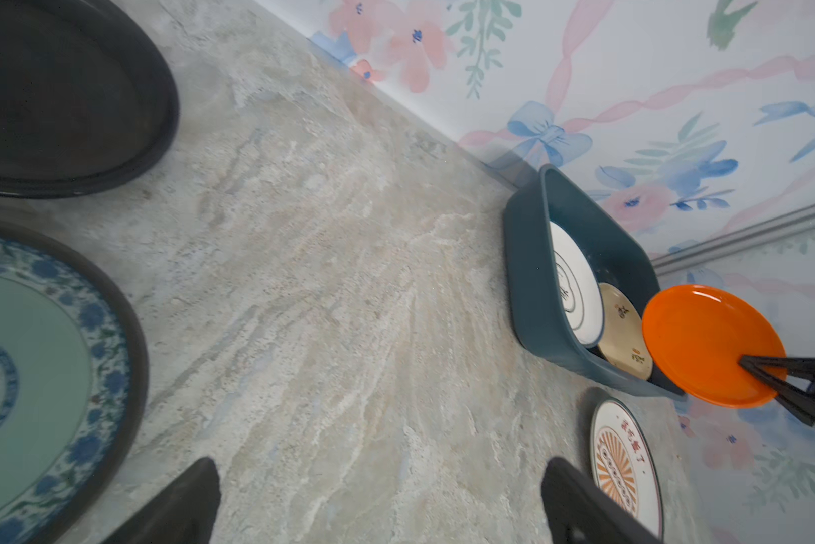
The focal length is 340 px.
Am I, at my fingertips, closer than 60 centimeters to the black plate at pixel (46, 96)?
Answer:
yes
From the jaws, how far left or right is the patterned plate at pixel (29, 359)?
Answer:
left 17.1 centimeters
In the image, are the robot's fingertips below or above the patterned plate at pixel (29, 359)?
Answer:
below
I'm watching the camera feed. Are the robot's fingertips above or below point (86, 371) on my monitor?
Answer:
below
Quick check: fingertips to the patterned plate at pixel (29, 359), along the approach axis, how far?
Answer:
7.1 centimeters
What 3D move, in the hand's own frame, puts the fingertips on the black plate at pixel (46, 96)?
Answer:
left 19.4 centimeters, up 9.0 centimeters, forward 16.2 centimeters
